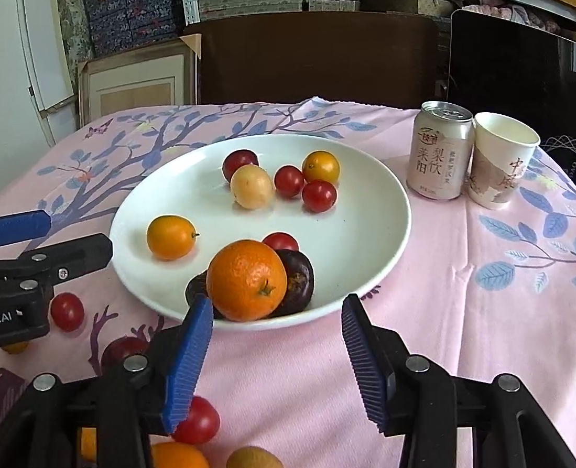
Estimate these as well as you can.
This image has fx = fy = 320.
Operator: Depth check: which is nearer the camera, the drink can located at (439,150) or the orange mandarin located at (246,280)?
Robot: orange mandarin
Operator: Depth check: which is nearer the camera, the paper cup located at (501,160) or the tomato located at (197,419)?
Robot: tomato
Operator: Depth check: which is nearer the camera, the spot at pixel (531,65) or the spot at pixel (386,292)?
Robot: spot at pixel (386,292)
Operator: Depth check: which is nearer the camera, the spot at pixel (86,198) or the white plate located at (360,240)?
Robot: white plate located at (360,240)
Operator: Depth check: which is nearer the camera, the spot at pixel (440,116) or the spot at pixel (284,53)?
Robot: spot at pixel (440,116)
Operator: Depth check: which is nearer the camera, the spot at pixel (280,109) or the spot at pixel (165,467)?
Robot: spot at pixel (165,467)
Operator: Estimate the real-world distance between the spot at pixel (440,116) and the paper cup located at (501,160). Use cm. Digits only.
Robot: 7.2
